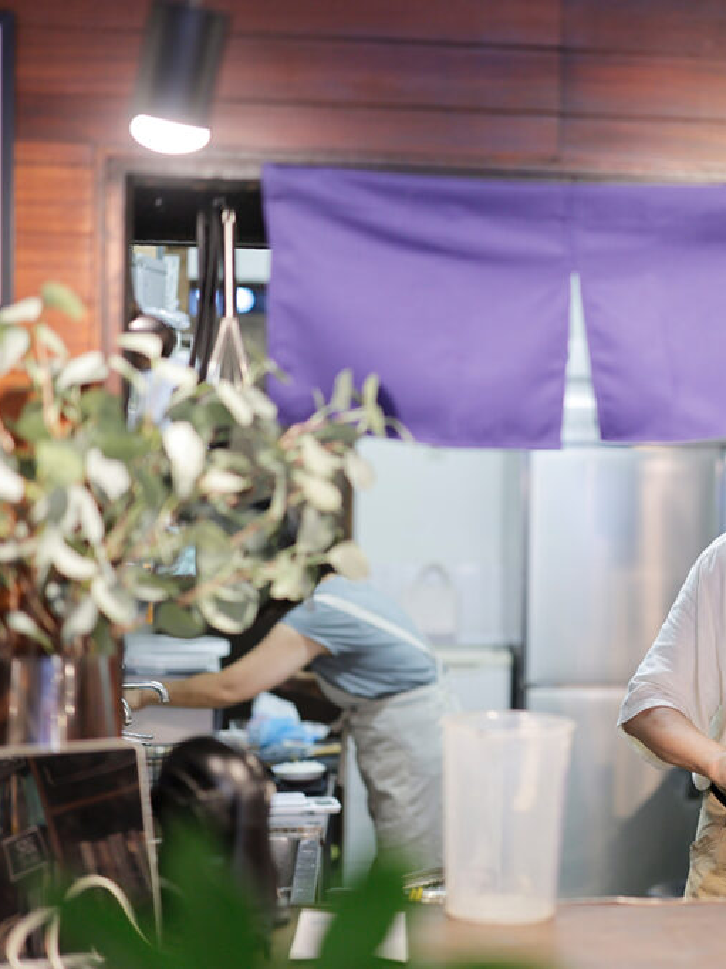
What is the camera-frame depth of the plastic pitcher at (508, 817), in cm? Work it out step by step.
Edge pixels: (510, 710), (510, 925)
True span across the view ~ 35.8 cm
Span in pixels = 925 - 710 = 215 px
Focal length ~ 1330 px
Depth = focal length * true span / span in pixels = 1330 * 35.8 / 215 = 221.5 cm
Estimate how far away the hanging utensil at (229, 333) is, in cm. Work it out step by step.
Edge pixels: (231, 209), (216, 385)
True span across the view ~ 36.3 cm
Span in pixels = sqrt((231 - 216)**2 + (385 - 209)**2) = 177 px
Depth = focal length * true span / span in pixels = 1330 * 36.3 / 177 = 272.8 cm
